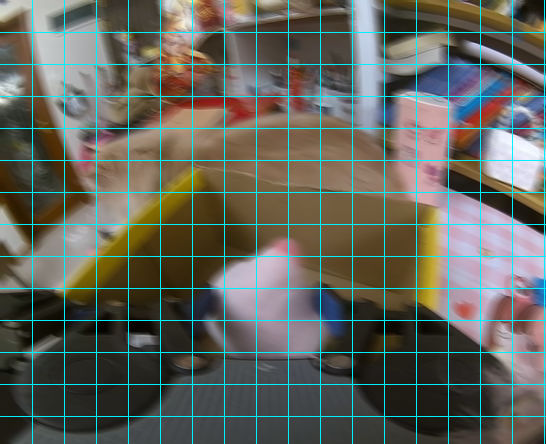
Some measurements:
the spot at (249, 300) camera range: 12 centimeters
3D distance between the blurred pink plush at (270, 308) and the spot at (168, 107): 88 centimeters
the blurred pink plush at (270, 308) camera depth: 12 centimeters
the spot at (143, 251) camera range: 22 centimeters
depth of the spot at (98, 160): 33 centimeters
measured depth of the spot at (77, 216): 196 centimeters
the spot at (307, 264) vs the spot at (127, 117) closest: the spot at (307, 264)
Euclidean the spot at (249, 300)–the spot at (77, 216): 256 centimeters
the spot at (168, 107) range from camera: 79 centimeters
